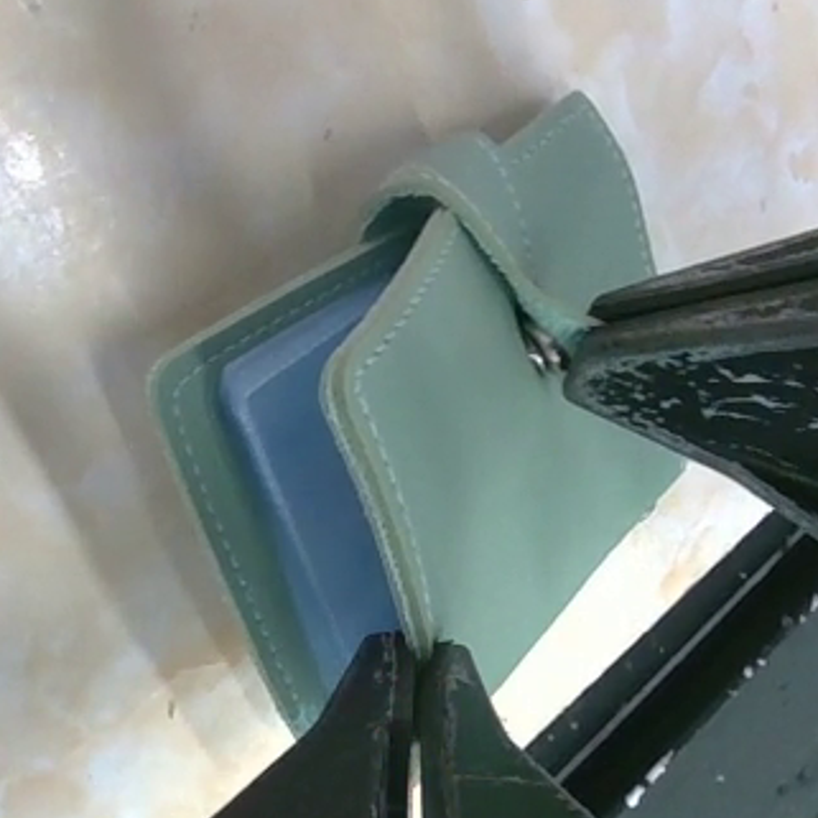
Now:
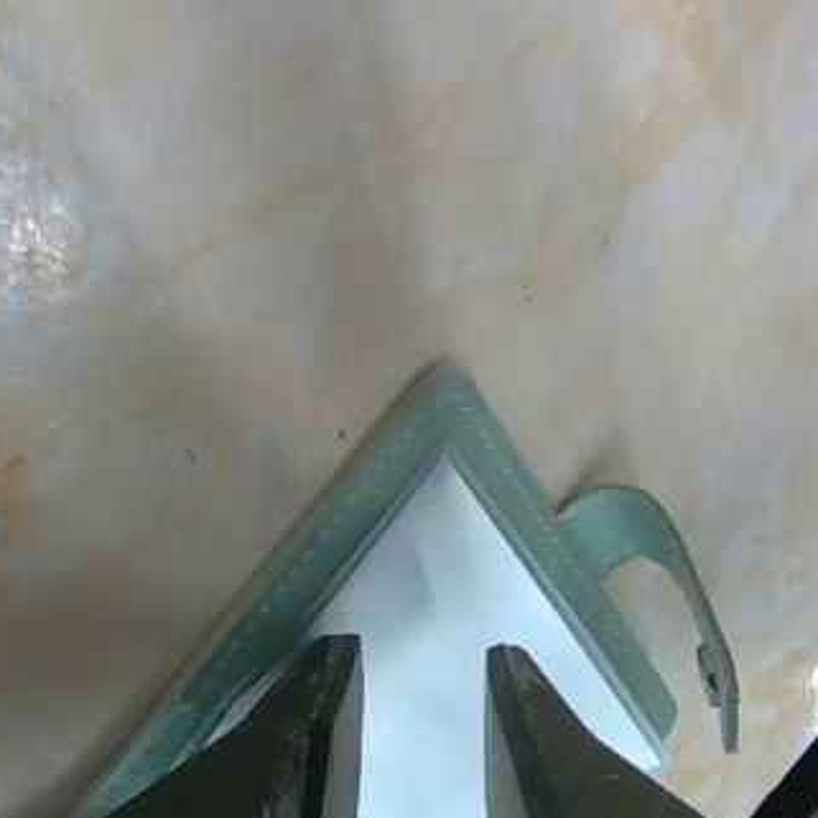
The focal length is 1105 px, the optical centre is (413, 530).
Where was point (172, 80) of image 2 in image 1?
out of view
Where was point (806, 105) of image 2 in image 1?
out of view
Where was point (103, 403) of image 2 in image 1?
out of view
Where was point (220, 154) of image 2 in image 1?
out of view
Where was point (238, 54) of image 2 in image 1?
out of view
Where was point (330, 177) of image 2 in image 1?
out of view
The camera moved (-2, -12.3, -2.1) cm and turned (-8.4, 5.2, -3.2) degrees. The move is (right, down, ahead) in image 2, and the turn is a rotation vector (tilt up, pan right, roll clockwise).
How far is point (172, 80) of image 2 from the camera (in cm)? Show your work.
In image 1: out of view, so can't triangulate
Depth ≈ 11.0 cm
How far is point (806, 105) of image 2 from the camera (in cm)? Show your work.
In image 1: out of view, so can't triangulate
Depth ≈ 18.9 cm
